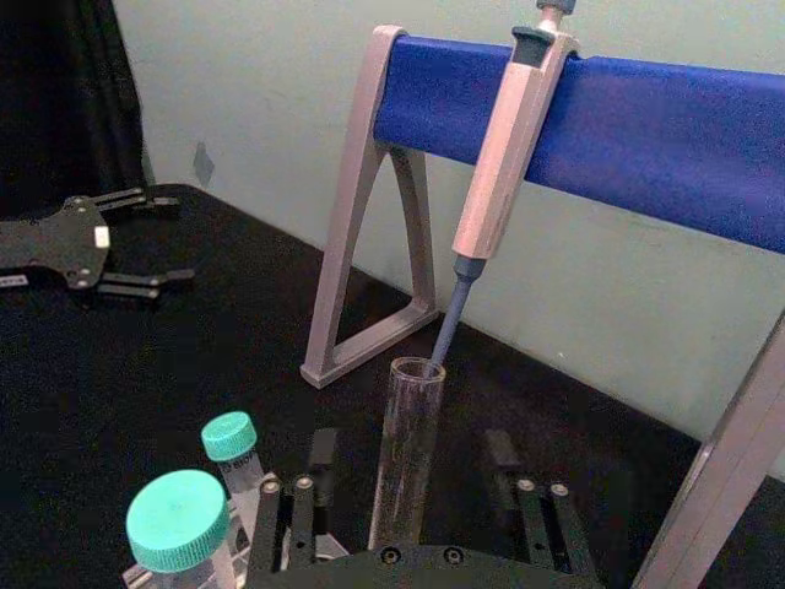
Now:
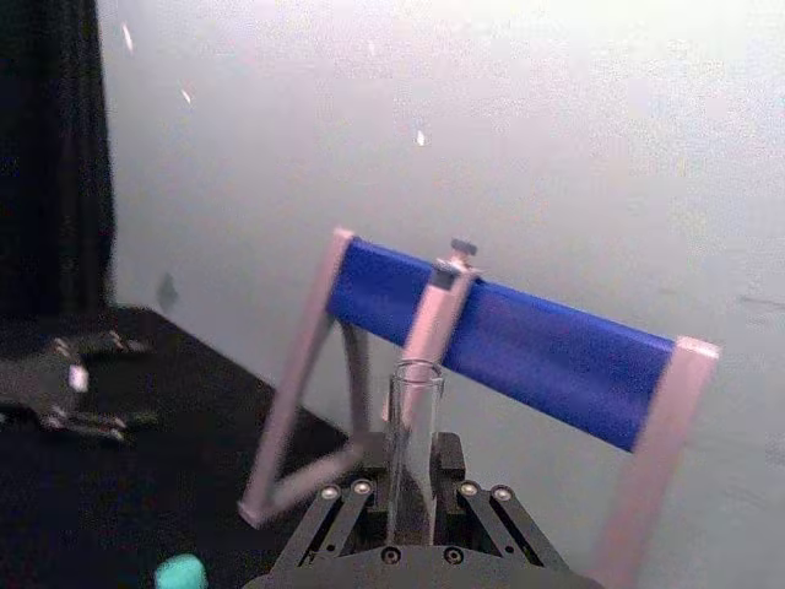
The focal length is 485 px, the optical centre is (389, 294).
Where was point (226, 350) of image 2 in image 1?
[271, 218]
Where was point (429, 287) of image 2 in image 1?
[511, 65]
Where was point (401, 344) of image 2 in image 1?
[474, 158]
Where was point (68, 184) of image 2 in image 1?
[76, 52]
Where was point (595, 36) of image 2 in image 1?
out of view
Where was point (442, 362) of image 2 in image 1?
[527, 177]
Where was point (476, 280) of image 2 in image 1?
[571, 53]
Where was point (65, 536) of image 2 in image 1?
[128, 403]
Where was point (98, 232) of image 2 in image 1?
[121, 106]
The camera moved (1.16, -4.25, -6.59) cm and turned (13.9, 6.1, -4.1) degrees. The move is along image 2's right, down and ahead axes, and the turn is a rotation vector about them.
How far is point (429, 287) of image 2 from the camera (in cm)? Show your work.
In image 1: (511, 65)
Lens distortion: small
Corrected for the turn = (511, 65) rotated by (-13.9, -6.1, 4.1) degrees = (461, 206)
Shift in y = 206 − 287 = -81 px
Pixels from centre = 206 − 294 = -88 px
Depth = (focal length × move down − pixels from centre × move ahead) ÷ shift = (485 × (-4.25) − (-88) × (-6.59)) ÷ (-81) = (-2061.25 − 579.92) ÷ (-81) = -2641.17 ÷ (-81) = 32.6 cm
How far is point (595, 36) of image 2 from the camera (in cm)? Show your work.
In image 1: out of view, so can't triangulate
Depth ≈ 36.9 cm
